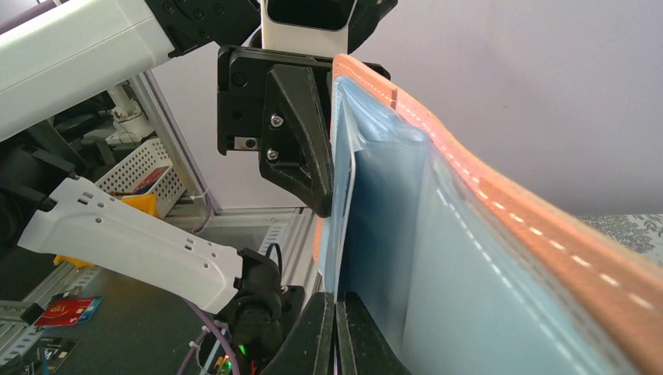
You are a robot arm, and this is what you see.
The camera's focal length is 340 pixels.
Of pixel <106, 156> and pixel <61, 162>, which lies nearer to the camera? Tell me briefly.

Pixel <61, 162> is closer.

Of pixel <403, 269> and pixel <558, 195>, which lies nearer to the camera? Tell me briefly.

Pixel <403, 269> is closer.

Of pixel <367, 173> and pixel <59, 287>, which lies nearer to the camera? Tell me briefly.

Pixel <367, 173> is closer.

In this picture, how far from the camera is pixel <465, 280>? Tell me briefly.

Somewhere near 81 millimetres.

